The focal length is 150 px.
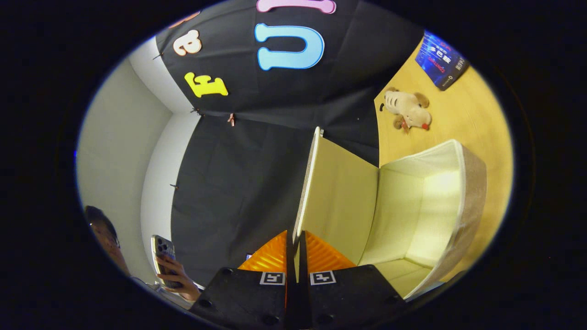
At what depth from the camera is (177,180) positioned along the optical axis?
2.972ft

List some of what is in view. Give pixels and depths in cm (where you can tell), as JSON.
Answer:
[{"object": "phone", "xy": [163, 252]}, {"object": "fabric storage box", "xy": [463, 201]}, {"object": "plush toy", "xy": [408, 112], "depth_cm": 32.1}, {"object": "person", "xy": [107, 238]}, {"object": "wooden table", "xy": [463, 114]}, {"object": "dark blue book", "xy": [441, 59]}]

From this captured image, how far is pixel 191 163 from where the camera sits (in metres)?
0.96

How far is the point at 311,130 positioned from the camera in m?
1.06

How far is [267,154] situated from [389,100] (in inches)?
31.87

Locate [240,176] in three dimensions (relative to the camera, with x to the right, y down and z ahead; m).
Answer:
(-0.379, 0.040, 0.940)

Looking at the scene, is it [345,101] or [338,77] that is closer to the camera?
[338,77]

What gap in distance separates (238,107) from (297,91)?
0.51m

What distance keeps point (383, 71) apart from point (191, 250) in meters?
1.68

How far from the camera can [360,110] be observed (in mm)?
833

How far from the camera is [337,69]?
0.55 metres

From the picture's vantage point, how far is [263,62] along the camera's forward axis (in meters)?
0.55

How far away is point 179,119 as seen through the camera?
3.666 ft

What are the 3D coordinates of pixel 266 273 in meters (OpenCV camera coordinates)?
(-0.017, 0.064, 0.061)

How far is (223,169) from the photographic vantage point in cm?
95.1

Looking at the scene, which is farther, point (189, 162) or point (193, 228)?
point (189, 162)

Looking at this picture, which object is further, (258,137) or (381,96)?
(258,137)

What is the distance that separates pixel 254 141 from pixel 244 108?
0.33 meters
